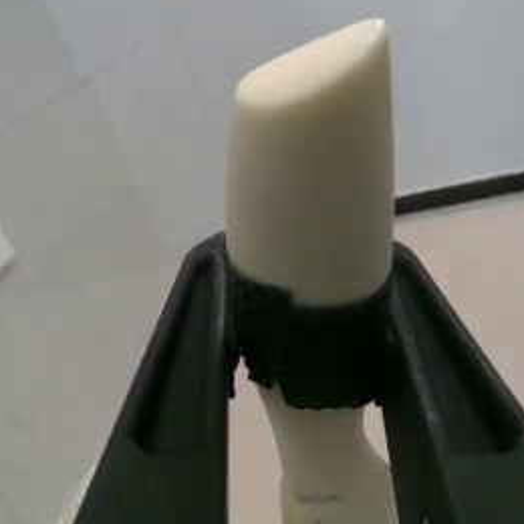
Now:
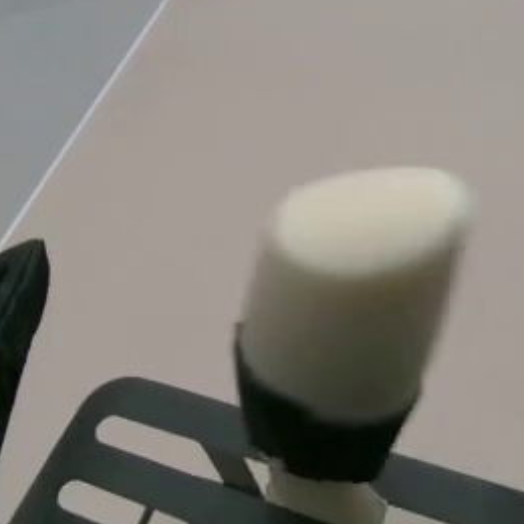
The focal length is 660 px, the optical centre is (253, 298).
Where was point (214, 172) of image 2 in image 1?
[246, 424]
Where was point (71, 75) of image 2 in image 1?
[134, 334]
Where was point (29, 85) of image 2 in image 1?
[102, 347]
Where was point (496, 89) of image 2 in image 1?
hidden
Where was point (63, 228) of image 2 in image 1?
hidden
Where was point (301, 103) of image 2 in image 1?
hidden
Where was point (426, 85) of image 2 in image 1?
hidden
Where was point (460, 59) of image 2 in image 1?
hidden
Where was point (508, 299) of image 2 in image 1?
out of view
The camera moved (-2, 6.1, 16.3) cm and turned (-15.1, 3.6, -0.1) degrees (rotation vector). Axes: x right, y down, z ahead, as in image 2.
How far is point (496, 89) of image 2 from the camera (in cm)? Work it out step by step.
In image 1: hidden, so can't triangulate
Depth ~ 56.2 cm
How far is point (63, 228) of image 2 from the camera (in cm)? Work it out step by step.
In image 1: hidden, so can't triangulate
Depth ~ 64.0 cm
